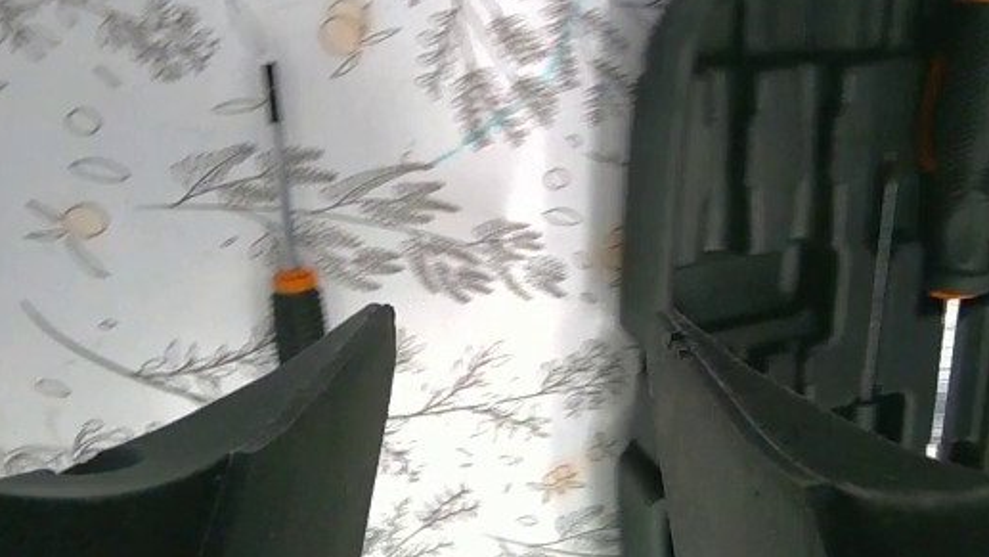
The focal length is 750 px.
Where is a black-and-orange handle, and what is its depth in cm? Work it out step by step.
Pixel: (295, 288)
Opposite edges: (275, 317), (322, 312)
Size in pixels = sqrt((322 - 275)**2 + (317 - 312)**2) = 47 px
Actual size ~ 1.1 cm
Distance from the camera = focal length * actual size / size in pixels = 750 * 1.1 / 47 = 17.6 cm
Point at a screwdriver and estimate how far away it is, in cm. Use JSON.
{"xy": [976, 92], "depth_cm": 21.6}
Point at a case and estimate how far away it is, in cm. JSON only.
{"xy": [781, 89], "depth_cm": 19.8}
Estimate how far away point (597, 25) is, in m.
0.202
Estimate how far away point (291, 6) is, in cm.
17.3
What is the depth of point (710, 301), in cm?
22.3
